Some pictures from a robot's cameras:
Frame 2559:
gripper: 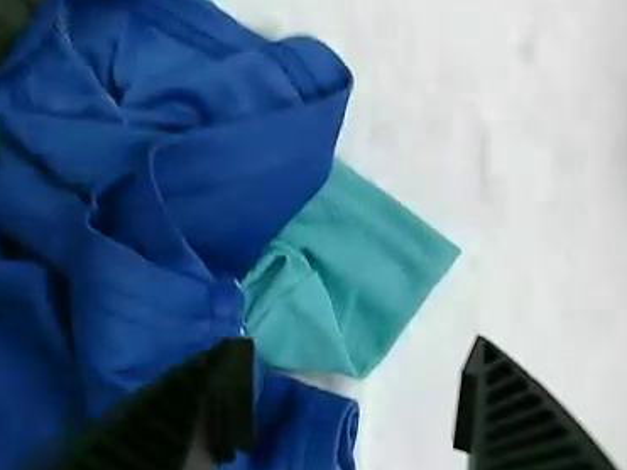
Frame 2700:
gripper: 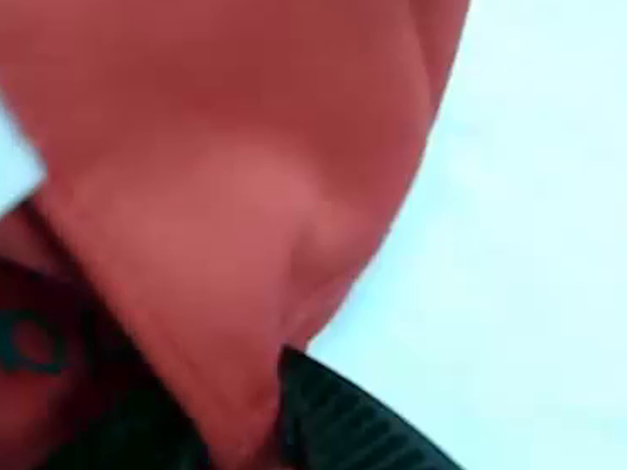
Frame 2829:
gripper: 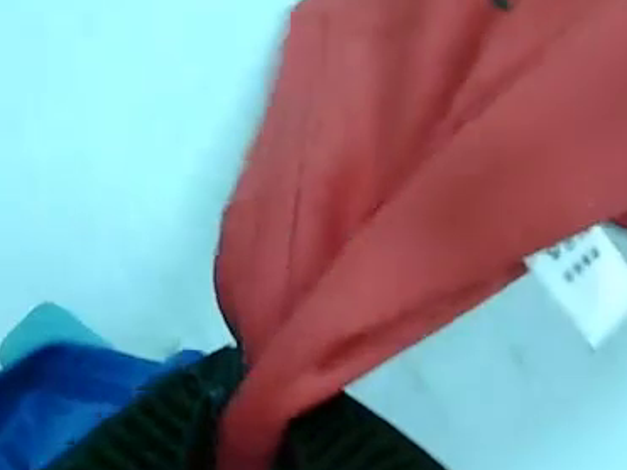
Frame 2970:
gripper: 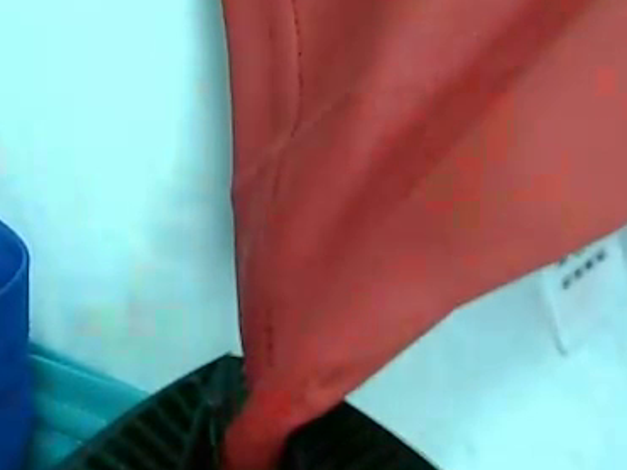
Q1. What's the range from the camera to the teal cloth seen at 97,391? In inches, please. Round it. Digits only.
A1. 7

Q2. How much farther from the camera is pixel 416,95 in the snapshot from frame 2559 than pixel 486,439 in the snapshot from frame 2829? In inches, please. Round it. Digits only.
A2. 2

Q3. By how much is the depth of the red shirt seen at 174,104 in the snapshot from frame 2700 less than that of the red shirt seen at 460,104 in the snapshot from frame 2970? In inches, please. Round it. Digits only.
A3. 1

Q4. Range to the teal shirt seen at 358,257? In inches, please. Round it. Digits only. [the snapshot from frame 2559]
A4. 11

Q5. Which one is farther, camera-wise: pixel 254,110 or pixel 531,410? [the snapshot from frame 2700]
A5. pixel 531,410

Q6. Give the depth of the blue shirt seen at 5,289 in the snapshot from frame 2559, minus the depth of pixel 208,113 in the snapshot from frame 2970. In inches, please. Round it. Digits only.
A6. 3

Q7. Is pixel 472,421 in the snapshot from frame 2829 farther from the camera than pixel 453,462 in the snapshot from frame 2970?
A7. yes

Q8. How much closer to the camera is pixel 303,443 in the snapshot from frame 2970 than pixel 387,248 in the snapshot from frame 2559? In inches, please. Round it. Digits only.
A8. 6

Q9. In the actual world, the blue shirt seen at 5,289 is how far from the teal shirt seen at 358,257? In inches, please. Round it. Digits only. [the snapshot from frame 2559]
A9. 5

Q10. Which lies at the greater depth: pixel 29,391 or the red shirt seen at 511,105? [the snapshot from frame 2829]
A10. pixel 29,391

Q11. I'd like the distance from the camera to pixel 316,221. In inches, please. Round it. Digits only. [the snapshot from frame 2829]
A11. 5

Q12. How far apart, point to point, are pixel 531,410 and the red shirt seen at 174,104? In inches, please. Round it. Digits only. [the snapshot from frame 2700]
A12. 4

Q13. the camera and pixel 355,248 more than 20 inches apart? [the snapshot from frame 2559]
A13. no

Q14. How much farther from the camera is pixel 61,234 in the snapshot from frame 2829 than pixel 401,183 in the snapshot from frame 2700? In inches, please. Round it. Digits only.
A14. 6

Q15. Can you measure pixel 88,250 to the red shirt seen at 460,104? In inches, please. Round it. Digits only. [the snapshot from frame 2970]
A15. 4

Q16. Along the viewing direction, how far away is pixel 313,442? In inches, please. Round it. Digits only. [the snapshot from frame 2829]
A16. 4

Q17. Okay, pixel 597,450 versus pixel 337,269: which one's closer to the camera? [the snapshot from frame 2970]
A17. pixel 337,269

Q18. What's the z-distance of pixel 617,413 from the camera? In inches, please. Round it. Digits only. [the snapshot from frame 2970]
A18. 6

